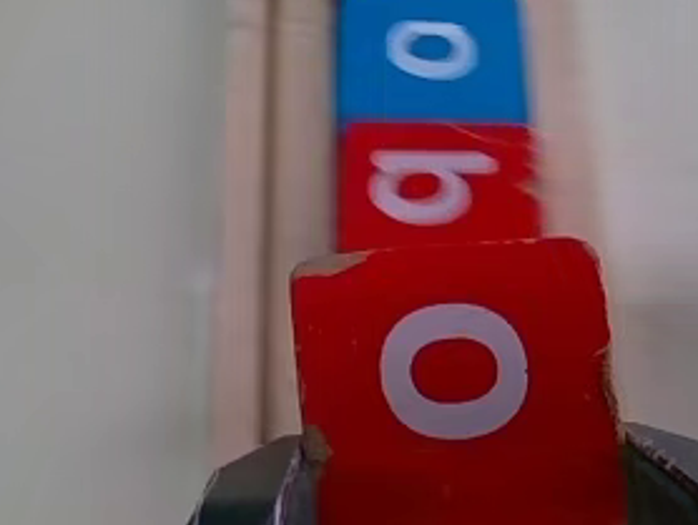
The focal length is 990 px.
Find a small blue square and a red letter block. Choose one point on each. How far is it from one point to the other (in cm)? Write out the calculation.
Small blue square: pixel (428, 51), depth ≈ 16.5 cm
Red letter block: pixel (463, 430), depth ≈ 9.7 cm
Difference across the image ≈ 6.1 cm
Depth difference = 16.5 - 9.7 = 6.8 cm
Total distance = √(difference across the image² + depth difference²) = √(6.1² + 6.8²) = 9.1 cm
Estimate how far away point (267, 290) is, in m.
0.15
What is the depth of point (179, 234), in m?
0.16
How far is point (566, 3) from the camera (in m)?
0.18
